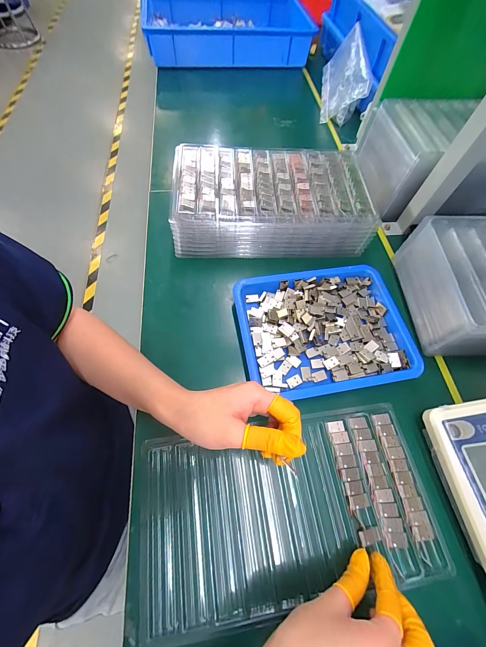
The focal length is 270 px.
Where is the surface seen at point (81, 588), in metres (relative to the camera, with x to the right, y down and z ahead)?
(-0.203, 0.334, 0.342)

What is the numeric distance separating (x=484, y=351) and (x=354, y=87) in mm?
579

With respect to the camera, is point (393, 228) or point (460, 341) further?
point (393, 228)

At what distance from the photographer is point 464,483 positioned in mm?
270

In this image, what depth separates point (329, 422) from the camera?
0.316m

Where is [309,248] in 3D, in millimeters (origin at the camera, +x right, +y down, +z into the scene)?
(102, -117, 421)

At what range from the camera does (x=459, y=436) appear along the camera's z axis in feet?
0.954

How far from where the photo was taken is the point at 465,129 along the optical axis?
33.5cm

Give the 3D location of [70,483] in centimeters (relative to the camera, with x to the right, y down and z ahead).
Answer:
(-16.0, 14.9, 25.2)

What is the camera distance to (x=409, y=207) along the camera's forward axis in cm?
44.1

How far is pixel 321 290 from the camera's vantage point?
1.271 feet

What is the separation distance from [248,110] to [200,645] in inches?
37.99

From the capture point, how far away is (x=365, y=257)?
44.1 cm

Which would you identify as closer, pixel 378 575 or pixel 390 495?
pixel 378 575

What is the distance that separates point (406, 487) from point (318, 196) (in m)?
0.383

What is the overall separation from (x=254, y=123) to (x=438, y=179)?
1.628 ft

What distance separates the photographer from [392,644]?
0.180 m

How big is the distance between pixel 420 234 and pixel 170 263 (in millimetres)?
364

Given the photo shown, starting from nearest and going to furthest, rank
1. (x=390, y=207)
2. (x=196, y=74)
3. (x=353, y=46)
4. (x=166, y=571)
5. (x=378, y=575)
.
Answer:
(x=378, y=575), (x=166, y=571), (x=390, y=207), (x=353, y=46), (x=196, y=74)

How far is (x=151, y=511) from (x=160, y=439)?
0.068 metres

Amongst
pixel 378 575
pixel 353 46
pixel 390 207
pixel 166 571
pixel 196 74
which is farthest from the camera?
pixel 196 74

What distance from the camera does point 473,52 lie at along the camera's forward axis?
1.508 feet
